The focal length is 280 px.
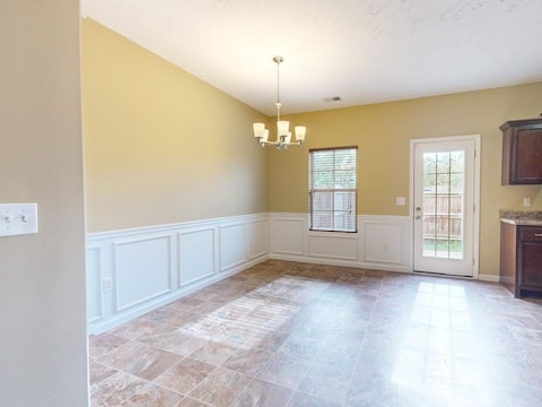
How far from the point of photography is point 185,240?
3697 mm

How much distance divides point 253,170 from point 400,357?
3702mm

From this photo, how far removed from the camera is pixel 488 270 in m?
3.77

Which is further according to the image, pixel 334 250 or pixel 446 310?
pixel 334 250

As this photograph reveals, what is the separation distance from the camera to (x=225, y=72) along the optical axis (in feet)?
11.9

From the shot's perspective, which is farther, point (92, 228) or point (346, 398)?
point (92, 228)

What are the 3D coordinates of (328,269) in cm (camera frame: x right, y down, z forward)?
(99, 112, 464)

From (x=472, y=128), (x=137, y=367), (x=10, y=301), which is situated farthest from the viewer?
(x=472, y=128)

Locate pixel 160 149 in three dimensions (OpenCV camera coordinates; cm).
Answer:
(-123, -61, 333)

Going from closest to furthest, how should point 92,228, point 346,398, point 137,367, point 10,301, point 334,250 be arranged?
point 10,301 < point 346,398 < point 137,367 < point 92,228 < point 334,250

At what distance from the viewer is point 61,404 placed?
118 centimetres

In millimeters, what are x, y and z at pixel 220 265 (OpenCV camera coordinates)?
(-720, 920, 4271)

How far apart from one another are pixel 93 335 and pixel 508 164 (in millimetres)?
5069

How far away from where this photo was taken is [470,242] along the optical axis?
12.7 feet

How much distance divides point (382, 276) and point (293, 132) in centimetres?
311

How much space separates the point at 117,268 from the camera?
2.95m

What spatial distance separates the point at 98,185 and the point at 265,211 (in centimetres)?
310

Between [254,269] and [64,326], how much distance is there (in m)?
3.70

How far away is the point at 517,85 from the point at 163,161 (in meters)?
4.79

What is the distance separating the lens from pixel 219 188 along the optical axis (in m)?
4.26

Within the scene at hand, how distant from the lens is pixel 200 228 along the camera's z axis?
3916 mm

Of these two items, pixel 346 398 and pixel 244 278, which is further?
pixel 244 278

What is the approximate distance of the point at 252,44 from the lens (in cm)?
292
